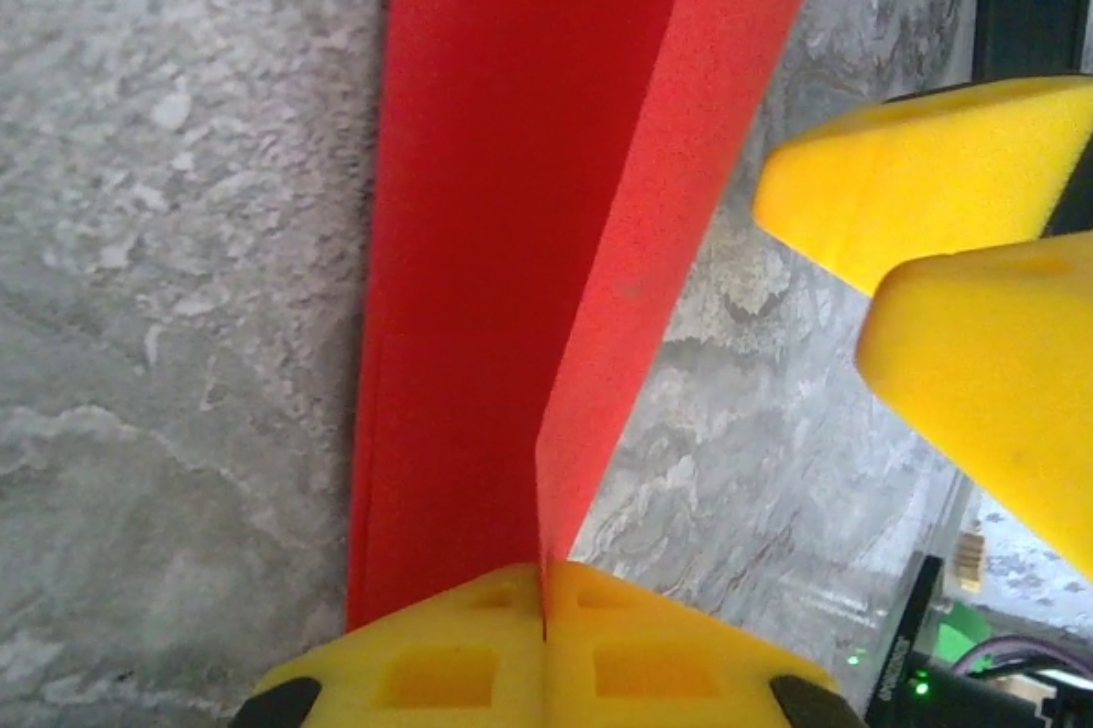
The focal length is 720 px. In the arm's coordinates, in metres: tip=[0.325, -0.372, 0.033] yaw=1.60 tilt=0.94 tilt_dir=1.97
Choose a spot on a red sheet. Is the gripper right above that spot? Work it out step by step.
Red sheet: pixel (584, 43)
Where the gripper would land: (458, 570)
Gap right in the picture ~ -0.002 m
Gap up in the picture ~ 0.067 m
Picture right, in the arm's axes = (cos(yaw), sin(yaw)) = (cos(1.60), sin(1.60)) = (-0.029, 1.000)
Picture up, in the arm's axes = (-sin(yaw), cos(yaw)) = (-1.000, -0.029)
Move = gap right * picture right + gap up * picture up = -0.002 * (-0.029, 1.000) + 0.067 * (-1.000, -0.029) = (-0.067, -0.004) m
Target = tip + move = (0.325, -0.372) + (-0.067, -0.004) = (0.258, -0.376) m
Distance to move = sqrt((-0.067)**2 + (-0.004)**2) = 0.067 m
Lined up (within 0.02 m)? 0.067 >= 0.02, so no
